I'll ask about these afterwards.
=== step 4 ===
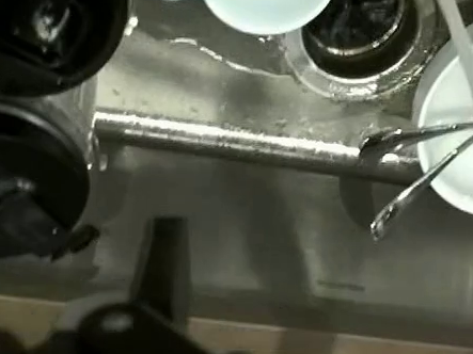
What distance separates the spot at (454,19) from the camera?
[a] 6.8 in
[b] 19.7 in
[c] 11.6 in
b
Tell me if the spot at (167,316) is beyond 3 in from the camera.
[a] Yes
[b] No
a
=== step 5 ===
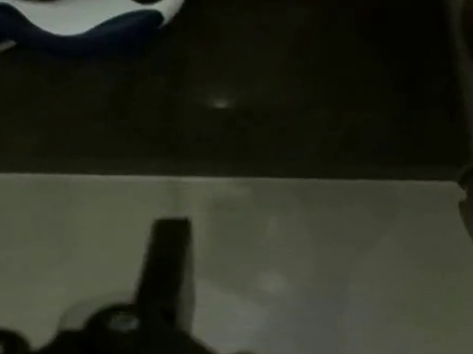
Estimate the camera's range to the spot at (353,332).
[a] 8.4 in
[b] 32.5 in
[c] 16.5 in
c
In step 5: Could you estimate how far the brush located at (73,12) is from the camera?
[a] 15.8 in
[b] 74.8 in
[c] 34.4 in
a
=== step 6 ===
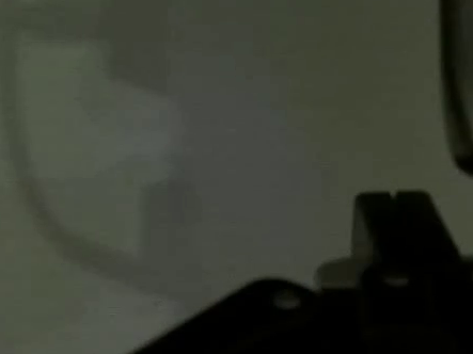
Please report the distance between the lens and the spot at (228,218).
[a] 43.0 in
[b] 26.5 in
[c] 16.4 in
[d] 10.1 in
d
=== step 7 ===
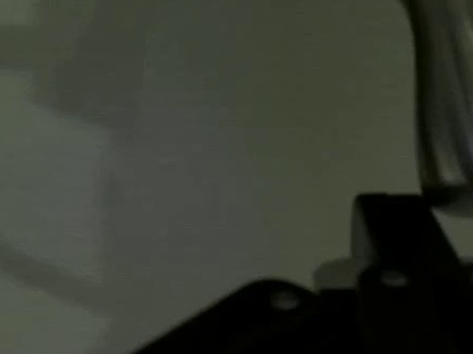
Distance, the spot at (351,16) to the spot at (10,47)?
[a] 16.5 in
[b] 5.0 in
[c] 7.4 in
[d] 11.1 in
b
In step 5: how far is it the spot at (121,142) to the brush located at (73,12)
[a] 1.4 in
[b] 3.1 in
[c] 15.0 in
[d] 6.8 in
b
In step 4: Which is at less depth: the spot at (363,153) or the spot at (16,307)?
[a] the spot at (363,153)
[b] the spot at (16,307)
b
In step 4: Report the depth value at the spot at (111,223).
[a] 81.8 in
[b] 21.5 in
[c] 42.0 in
b
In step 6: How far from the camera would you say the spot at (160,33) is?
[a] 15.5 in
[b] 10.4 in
b
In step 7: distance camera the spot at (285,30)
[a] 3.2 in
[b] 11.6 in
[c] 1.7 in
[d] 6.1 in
b
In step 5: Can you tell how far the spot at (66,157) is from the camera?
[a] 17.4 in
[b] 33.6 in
a
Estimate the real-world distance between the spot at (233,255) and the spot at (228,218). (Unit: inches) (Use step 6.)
0.5 in
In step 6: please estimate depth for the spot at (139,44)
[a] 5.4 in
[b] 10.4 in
b
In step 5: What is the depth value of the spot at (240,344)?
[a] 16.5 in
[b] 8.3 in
a
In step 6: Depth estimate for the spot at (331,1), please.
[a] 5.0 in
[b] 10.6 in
b
